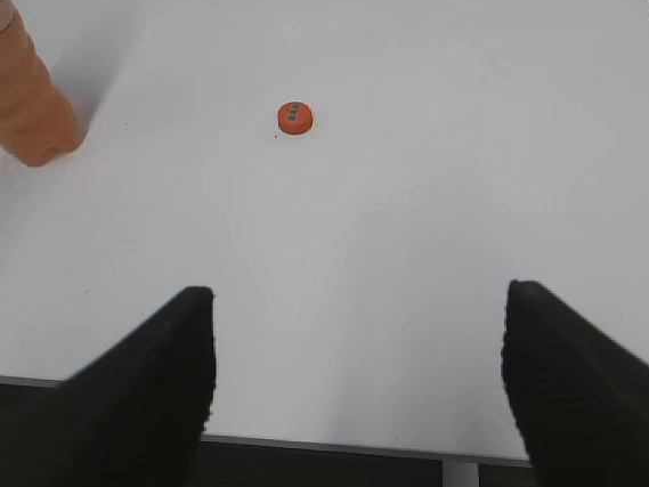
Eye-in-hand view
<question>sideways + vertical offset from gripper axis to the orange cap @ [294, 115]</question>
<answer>5.0 centimetres to the left, 5.0 centimetres down</answer>
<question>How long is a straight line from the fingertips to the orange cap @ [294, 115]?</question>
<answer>37.2 centimetres</answer>
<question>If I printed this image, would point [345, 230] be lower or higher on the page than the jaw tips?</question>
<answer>higher</answer>
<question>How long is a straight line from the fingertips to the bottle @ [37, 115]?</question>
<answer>39.9 centimetres</answer>
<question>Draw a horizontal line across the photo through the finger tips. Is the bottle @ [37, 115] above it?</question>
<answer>yes</answer>
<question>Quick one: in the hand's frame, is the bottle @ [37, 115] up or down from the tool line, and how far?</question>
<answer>3.7 centimetres down</answer>
